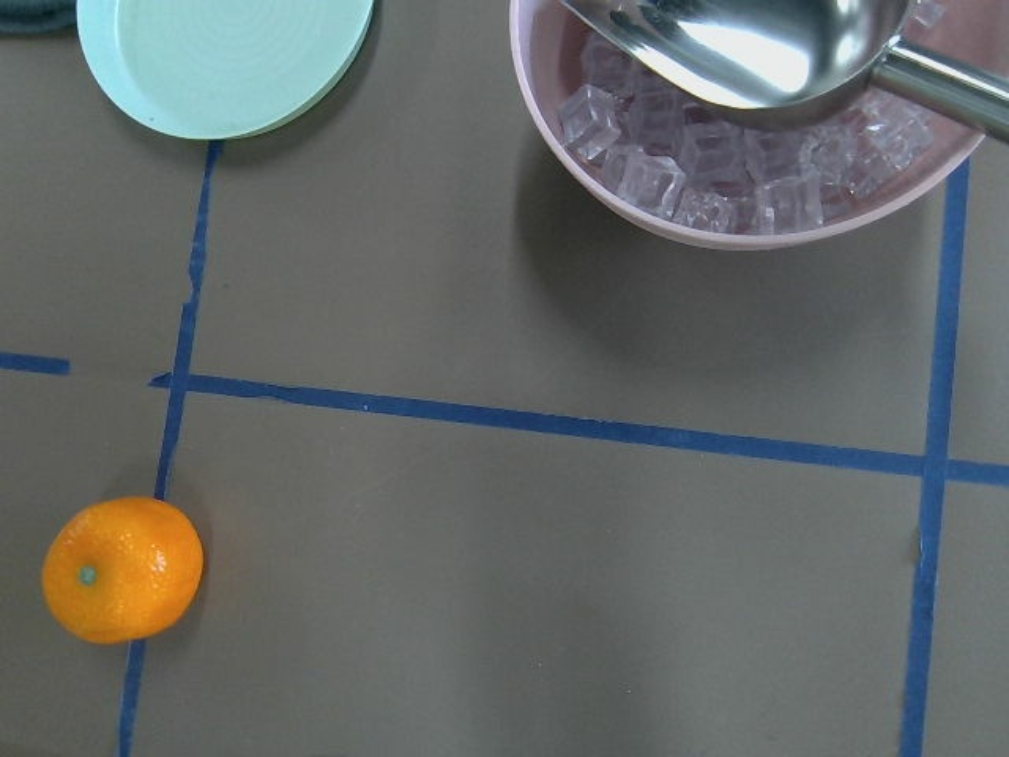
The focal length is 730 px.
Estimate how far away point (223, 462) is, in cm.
41.1
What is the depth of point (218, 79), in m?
0.428
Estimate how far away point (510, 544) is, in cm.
38.1
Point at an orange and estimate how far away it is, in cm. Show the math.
Position in the image: (123, 566)
Edges: (110, 500), (135, 638)
Size in the image = sqrt((135 - 110)^2 + (638 - 500)^2) = 140 px
Physical size: about 7.0 cm
Distance = focal length * physical size / size in the image = 730 * 7.0 / 140 = 36.5 cm
